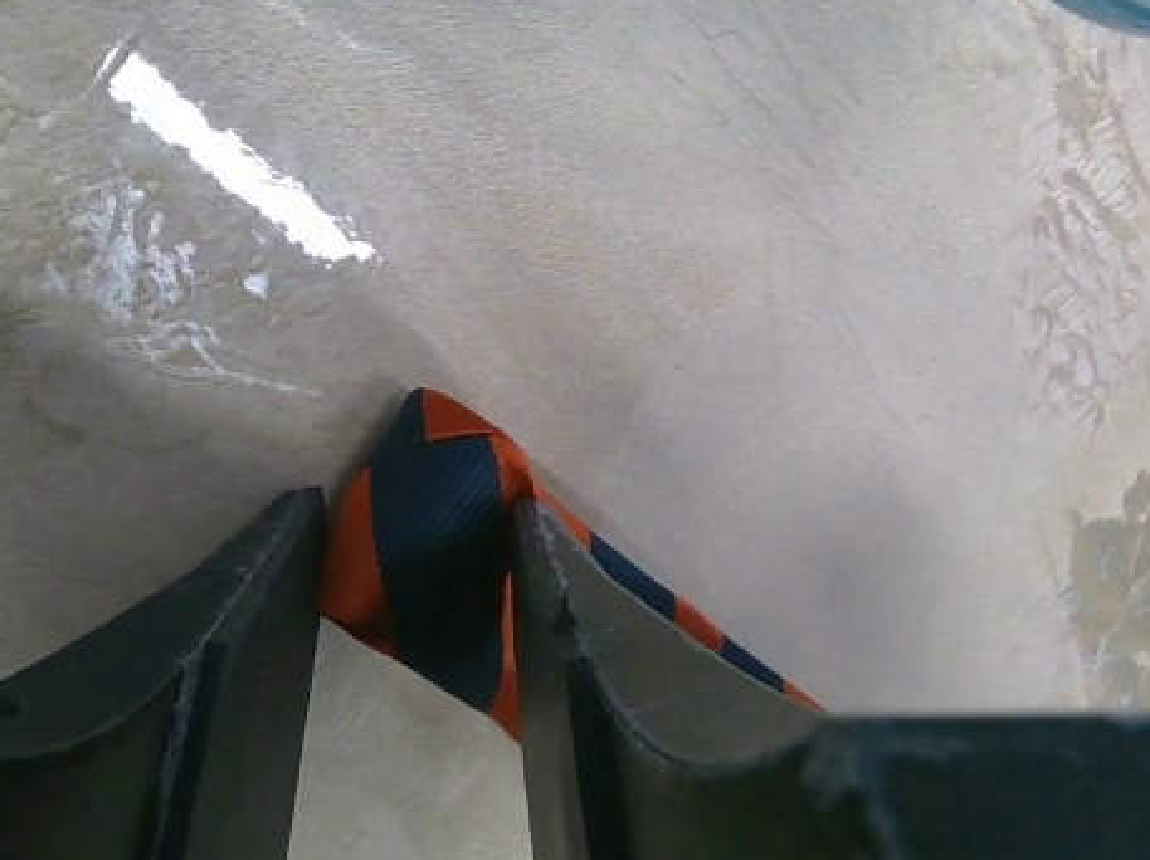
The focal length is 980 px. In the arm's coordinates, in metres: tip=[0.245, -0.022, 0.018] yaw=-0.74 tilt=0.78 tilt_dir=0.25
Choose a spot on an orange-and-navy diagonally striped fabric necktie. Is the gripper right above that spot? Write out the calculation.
Orange-and-navy diagonally striped fabric necktie: at (416, 569)
Spot straight below the gripper: (415, 519)
Gap right in the picture ≈ -0.004 m
Gap up in the picture ≈ -0.005 m
Picture right, in the arm's axes = (cos(yaw), sin(yaw)) = (cos(-0.74), sin(-0.74)) = (0.738, -0.674)
Picture up, in the arm's axes = (-sin(yaw), cos(yaw)) = (0.674, 0.738)
Move = gap right * picture right + gap up * picture up = -0.004 * (0.738, -0.674) + (-0.005) * (0.674, 0.738) = (-0.006, -0.001) m
New position = tip + move = (0.245, -0.022) + (-0.006, -0.001) = (0.239, -0.023) m
Length of the move = sqrt((-0.006)^2 + (-0.001)^2) = 0.006 m
Lined up (within 0.02 m)? 0.006 < 0.02, so yes
